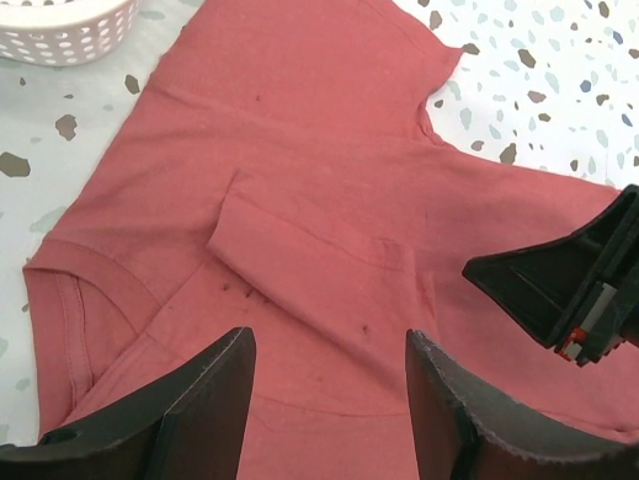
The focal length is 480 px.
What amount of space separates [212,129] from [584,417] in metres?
0.374

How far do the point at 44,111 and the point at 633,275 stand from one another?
35.3cm

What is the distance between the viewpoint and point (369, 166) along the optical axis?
368mm

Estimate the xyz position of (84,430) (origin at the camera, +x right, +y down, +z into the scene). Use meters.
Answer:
(-0.036, 0.029, 0.075)

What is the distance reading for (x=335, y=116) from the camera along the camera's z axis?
369 mm

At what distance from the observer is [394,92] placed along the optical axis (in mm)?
387

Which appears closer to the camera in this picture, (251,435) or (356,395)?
(251,435)

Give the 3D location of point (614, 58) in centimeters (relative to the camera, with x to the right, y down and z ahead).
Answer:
(30.1, -18.5, 47.1)

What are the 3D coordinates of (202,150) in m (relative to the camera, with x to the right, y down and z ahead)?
(-0.079, -0.060, 0.334)

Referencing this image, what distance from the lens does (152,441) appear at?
0.072 m

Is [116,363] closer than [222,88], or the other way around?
[116,363]

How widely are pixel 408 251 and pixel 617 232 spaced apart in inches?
6.17

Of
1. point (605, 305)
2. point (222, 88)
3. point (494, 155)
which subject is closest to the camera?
point (605, 305)

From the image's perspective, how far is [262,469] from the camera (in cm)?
30.6

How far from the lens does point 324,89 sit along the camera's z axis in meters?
0.371

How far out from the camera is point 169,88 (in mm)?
336

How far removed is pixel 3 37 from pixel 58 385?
0.194m

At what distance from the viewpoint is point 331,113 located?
36.8 centimetres

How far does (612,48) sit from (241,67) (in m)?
0.381

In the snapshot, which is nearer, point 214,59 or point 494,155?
point 214,59

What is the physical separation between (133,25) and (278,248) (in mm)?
182

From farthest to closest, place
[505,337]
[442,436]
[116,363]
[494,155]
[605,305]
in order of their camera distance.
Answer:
1. [494,155]
2. [505,337]
3. [116,363]
4. [605,305]
5. [442,436]

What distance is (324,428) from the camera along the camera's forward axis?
32.1cm
